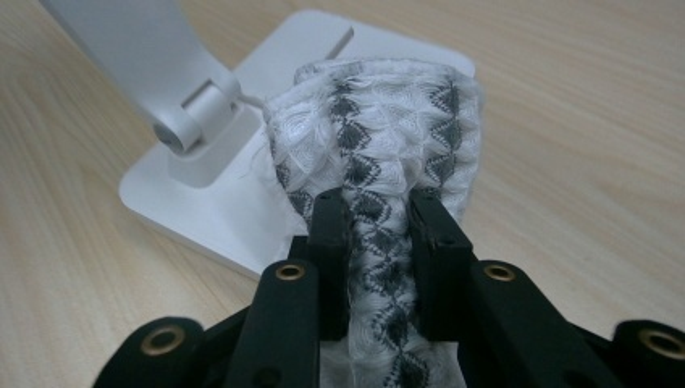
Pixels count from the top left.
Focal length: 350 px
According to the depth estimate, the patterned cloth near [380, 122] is 8 cm from the camera.
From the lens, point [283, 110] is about 9 cm away.
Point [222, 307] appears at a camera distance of 13 cm.
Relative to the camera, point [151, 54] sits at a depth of 12 cm.
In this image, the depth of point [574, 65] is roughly 22 cm.
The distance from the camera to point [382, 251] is 8 cm.
